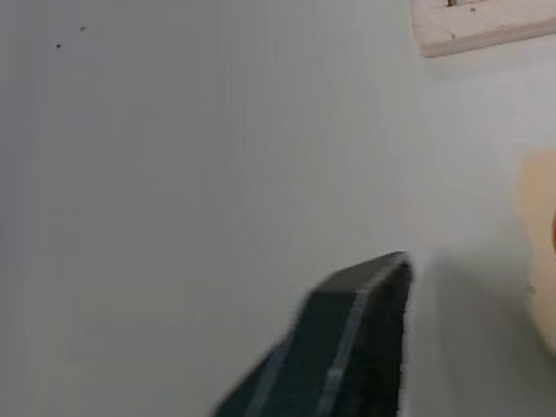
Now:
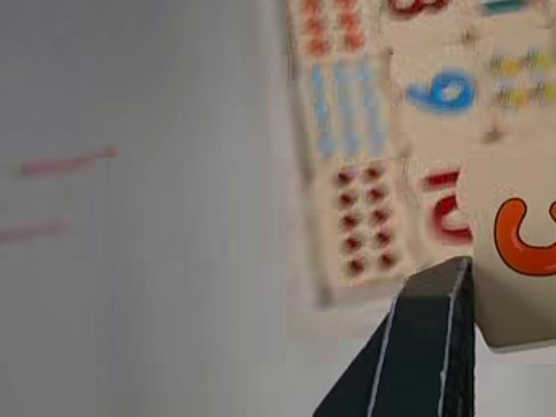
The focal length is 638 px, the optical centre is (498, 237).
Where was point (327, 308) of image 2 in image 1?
[454, 4]
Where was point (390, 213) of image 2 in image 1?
out of view
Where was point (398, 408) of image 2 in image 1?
on the gripper
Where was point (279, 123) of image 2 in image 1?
out of view
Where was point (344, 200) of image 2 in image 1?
out of view
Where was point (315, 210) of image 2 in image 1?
out of view
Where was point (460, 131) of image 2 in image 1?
out of view
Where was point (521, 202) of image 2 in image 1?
moved
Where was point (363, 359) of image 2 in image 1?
on the gripper
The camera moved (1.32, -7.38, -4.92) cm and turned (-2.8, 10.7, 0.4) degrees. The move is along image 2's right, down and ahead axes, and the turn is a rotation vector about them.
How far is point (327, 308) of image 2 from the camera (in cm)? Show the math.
Same point in image 1: (454, 4)
Lens distortion: small
With the camera's turn undone = (454, 4) rotated by (2.8, -10.7, -0.4) degrees = (327, -39)
Shift in y = -39 - 308 = -347 px
Pixels from centre = -39 - 237 = -276 px
Depth = (focal length · move down - pixels from centre · move ahead) / shift = (638 · (-7.38) - (-276) · (-4.92)) / (-347) = (-4708.44 - 1357.92) / (-347) = -6066.36 / (-347) = 17.5 cm
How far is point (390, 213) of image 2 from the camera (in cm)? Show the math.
Same point in image 1: out of view, so can't triangulate
Estimated depth ≈ 18.2 cm
